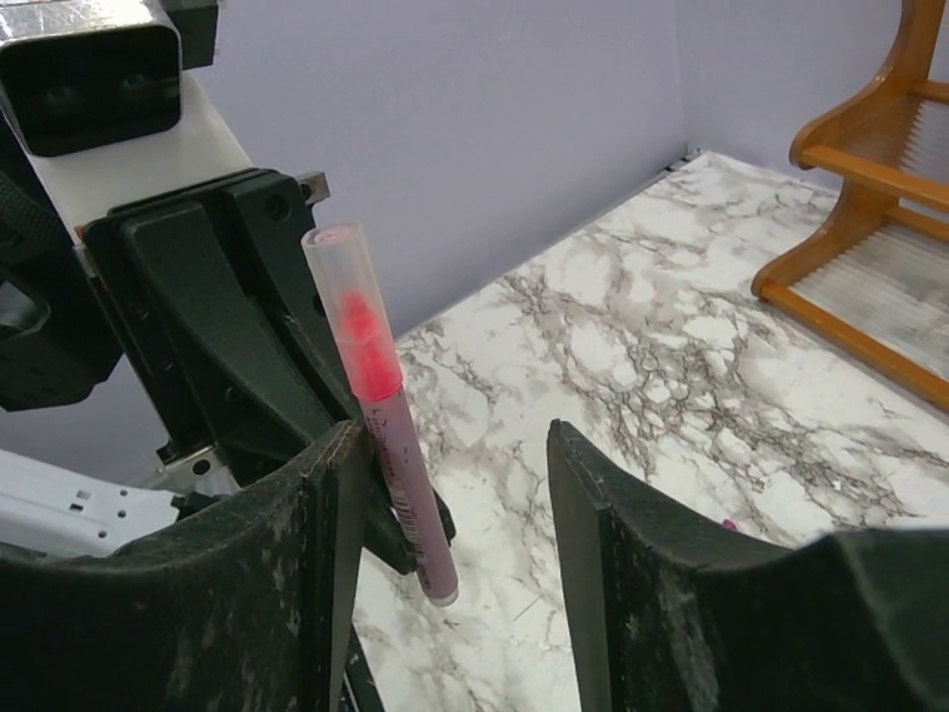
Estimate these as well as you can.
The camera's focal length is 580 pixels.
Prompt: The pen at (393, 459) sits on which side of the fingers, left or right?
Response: left

